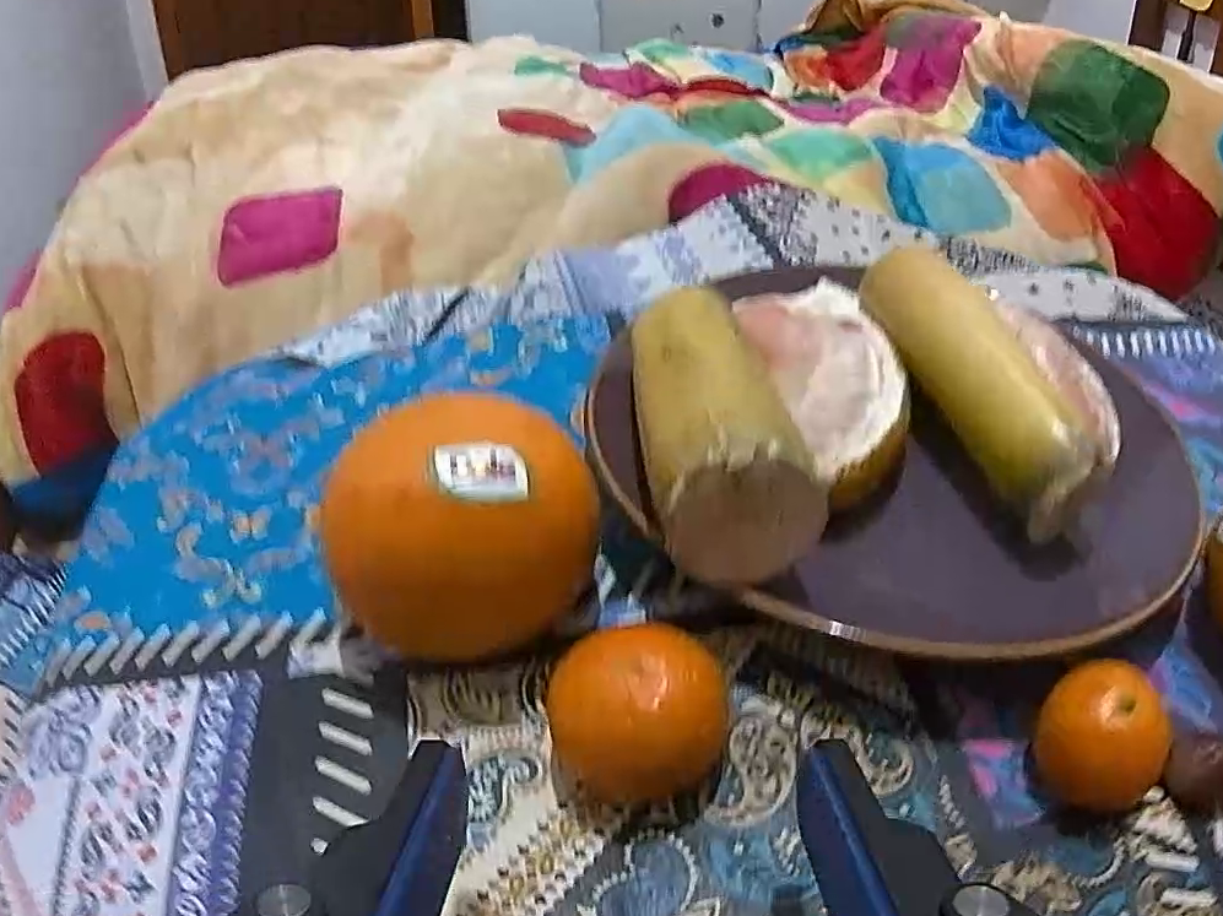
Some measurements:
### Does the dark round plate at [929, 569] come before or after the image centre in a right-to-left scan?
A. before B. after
A

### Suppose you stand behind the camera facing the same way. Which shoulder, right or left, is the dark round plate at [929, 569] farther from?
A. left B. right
A

